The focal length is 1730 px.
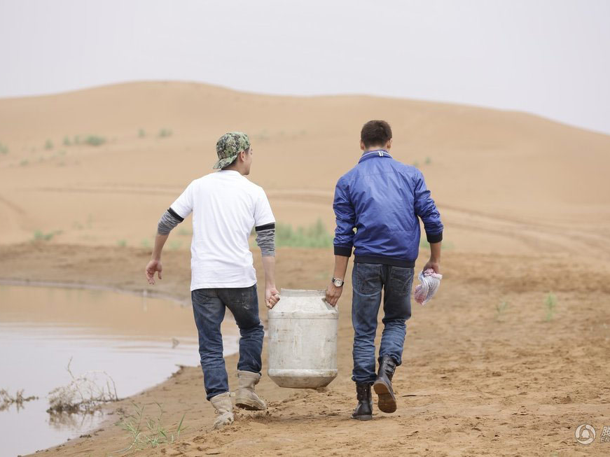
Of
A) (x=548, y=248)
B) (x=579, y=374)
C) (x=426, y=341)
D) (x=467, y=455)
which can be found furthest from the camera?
(x=548, y=248)

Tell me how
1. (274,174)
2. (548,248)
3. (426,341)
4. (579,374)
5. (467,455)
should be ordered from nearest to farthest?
(467,455) → (579,374) → (426,341) → (548,248) → (274,174)

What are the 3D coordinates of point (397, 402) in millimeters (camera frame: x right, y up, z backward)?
(707, -1328, -13264)

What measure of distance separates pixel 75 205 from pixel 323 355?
159 feet

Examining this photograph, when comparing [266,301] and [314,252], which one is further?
[314,252]

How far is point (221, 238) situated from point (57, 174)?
66577mm

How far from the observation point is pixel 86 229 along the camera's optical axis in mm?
52395

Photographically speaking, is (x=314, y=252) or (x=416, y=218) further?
(x=314, y=252)

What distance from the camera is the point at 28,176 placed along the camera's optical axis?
252 feet

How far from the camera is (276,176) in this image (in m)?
77.0

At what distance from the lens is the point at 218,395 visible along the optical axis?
11439mm

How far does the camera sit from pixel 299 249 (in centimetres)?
3759

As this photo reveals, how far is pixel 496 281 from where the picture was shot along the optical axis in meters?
29.4

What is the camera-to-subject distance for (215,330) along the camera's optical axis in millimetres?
11494

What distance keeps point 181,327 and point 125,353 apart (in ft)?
13.2

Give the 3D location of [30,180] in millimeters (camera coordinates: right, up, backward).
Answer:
(-11772, 2072, -74411)

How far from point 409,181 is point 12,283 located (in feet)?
78.9

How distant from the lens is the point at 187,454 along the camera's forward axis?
9955mm

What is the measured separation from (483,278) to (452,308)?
4.90 metres

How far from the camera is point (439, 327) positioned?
22.2 metres

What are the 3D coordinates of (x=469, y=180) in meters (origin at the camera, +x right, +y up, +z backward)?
(7.00, 2.05, -73.73)

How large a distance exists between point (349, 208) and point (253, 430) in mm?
1780

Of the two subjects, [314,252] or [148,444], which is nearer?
[148,444]
